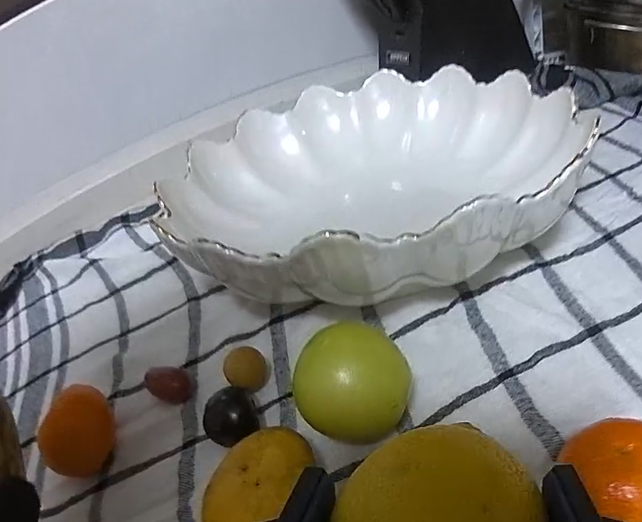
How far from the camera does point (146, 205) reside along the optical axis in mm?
497

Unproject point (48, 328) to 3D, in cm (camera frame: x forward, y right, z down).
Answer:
(37.0, -22.7, 4.4)

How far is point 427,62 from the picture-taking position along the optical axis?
1.509 ft

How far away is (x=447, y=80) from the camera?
15.92 inches

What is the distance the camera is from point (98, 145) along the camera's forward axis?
1.633ft

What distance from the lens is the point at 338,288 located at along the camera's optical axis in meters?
0.23

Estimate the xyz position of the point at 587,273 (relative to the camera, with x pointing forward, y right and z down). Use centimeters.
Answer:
(25.3, 14.7, 0.4)

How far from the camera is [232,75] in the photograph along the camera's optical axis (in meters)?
0.52

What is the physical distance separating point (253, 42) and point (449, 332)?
0.41 m

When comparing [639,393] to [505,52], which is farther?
[505,52]

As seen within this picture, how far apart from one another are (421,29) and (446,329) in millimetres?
326

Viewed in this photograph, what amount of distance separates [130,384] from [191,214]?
0.12m

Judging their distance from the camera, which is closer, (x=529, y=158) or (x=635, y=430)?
(x=635, y=430)

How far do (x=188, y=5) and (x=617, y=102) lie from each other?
44.9 cm

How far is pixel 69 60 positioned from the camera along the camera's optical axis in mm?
444

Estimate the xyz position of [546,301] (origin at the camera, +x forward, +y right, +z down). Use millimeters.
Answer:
(244, 117, 19)

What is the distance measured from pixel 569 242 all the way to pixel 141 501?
27.8cm

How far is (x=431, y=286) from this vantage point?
249 mm

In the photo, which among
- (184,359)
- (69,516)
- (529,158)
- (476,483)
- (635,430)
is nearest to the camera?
(476,483)

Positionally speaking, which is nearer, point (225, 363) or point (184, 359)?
point (225, 363)

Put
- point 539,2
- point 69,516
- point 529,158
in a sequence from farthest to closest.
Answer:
point 539,2 > point 529,158 > point 69,516

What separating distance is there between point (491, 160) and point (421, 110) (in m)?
0.09

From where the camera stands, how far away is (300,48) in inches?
21.05
